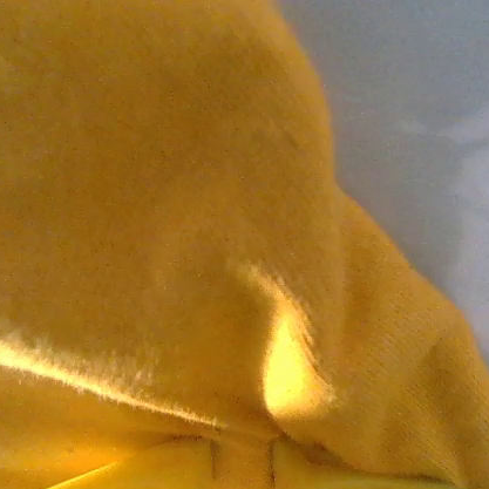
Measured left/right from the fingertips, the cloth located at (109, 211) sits 0.021 m to the left.
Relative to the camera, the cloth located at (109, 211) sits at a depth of 0.070 m.
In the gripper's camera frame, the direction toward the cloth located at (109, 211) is up.
